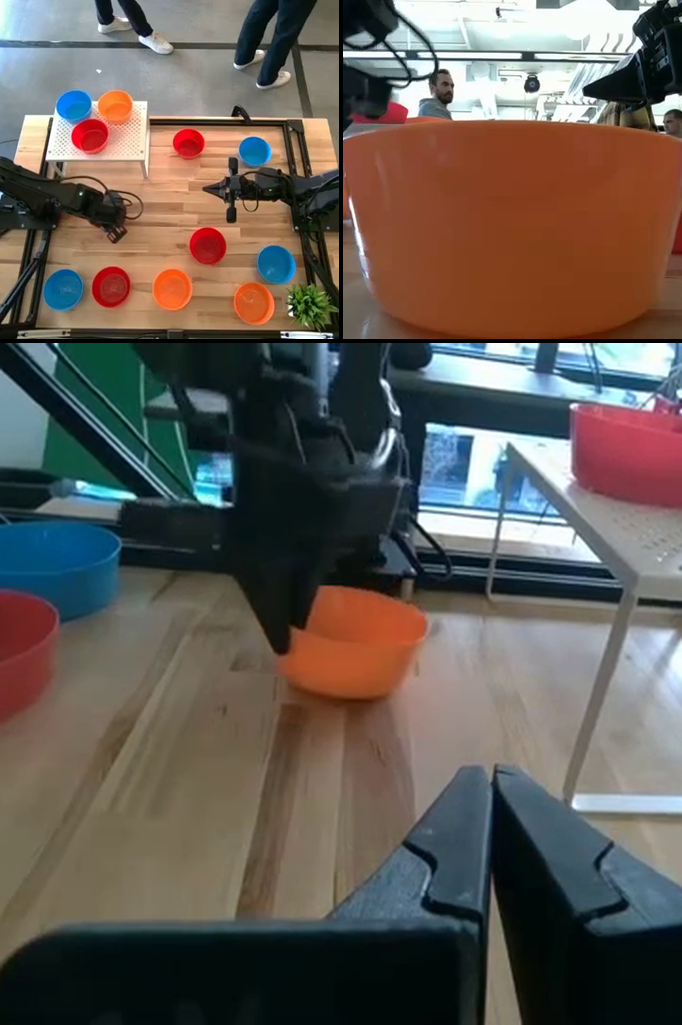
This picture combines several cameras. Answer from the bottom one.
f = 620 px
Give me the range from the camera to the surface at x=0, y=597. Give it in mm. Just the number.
462

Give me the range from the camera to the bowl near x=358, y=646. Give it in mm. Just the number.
414

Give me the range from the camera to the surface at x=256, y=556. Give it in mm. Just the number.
365

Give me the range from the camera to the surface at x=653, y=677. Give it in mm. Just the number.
492

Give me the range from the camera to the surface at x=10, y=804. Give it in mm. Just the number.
353

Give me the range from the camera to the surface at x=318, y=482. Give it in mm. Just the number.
335

